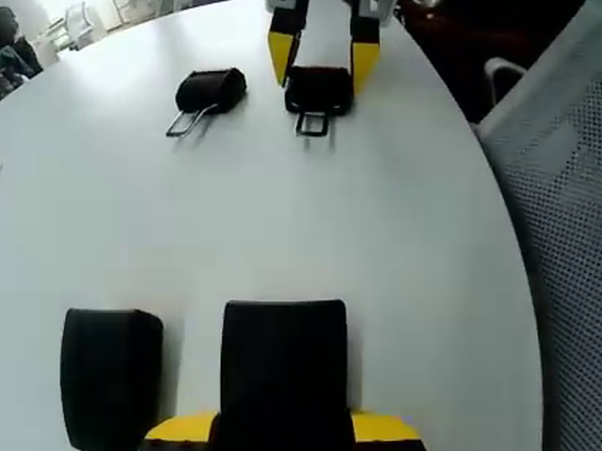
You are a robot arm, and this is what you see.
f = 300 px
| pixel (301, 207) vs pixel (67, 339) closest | pixel (67, 339) |
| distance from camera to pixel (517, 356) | 118mm |
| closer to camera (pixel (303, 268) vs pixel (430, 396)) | pixel (430, 396) |
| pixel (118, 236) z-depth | 170mm |
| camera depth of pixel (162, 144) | 216mm |
